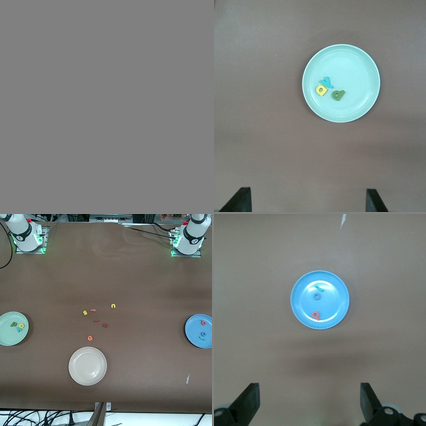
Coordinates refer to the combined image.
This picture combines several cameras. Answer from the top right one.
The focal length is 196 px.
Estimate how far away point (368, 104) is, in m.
0.518
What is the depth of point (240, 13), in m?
0.483
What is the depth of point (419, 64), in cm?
50.2
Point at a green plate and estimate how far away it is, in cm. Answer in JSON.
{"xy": [358, 66], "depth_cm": 50.2}
